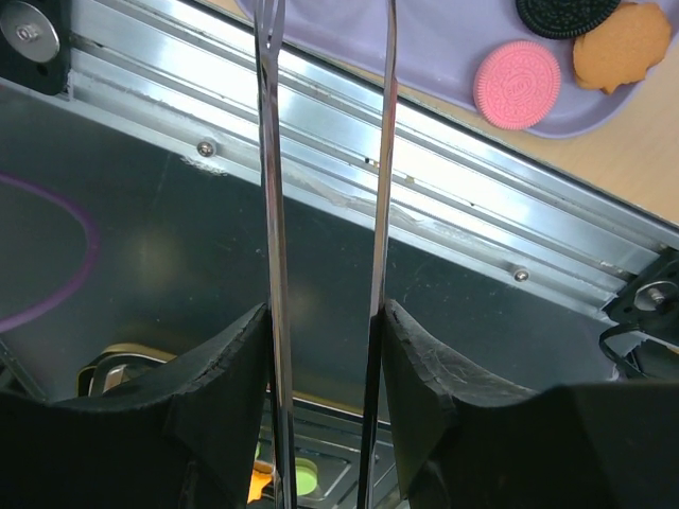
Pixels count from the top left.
Taking 45 centimetres as the threshold, is the surface at column 632, row 46 beyond it from the camera? No
How far away does the surface at column 46, row 267 sit from the point where this was shot? (in centimeters) Approx. 34.2 centimetres
Out of the surface at column 636, row 368 and the pink round seen at column 517, row 83, which is closer in? The pink round seen at column 517, row 83
